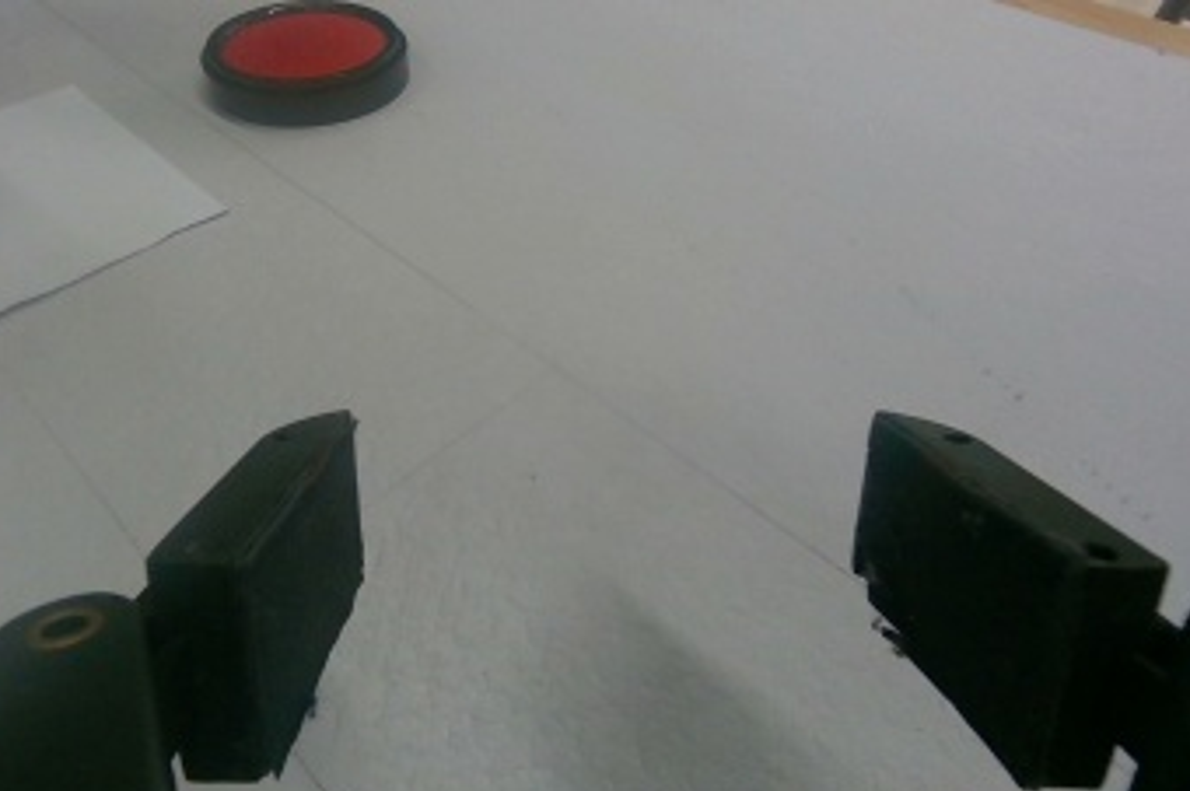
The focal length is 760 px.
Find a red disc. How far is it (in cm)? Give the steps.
Position in the image: (313, 43)
Opposite edges: (225, 45), (386, 45)
Span in the image = 386 - 225 = 161 px
Physical span ≈ 5.6 cm
Distance from the camera = focal length × physical span / span in the image = 760 × 5.6 / 161 = 26.4 cm
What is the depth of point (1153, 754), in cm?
6.2
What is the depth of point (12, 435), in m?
0.16
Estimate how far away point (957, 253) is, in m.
0.21
